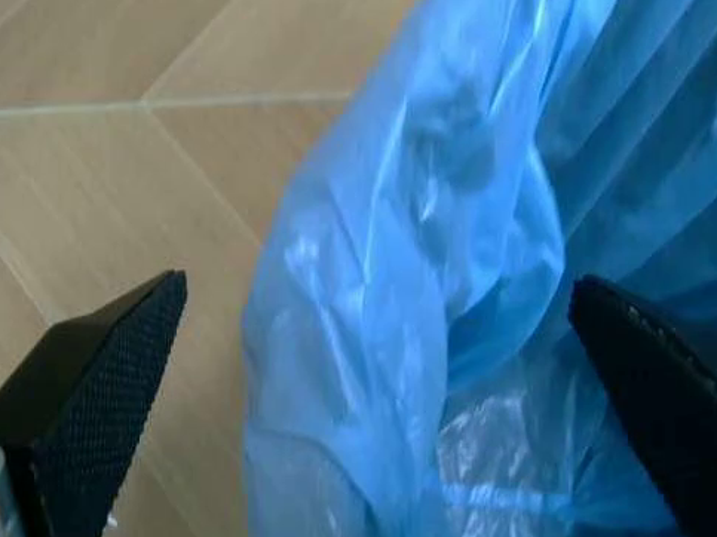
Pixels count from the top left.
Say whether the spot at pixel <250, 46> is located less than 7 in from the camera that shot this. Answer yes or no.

no

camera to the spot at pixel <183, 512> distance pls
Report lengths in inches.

about 12.1 in

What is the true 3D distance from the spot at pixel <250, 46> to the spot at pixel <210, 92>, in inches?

about 1.8 in

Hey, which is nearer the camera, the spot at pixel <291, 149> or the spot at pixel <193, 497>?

the spot at pixel <193, 497>

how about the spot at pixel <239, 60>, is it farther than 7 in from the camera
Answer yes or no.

yes

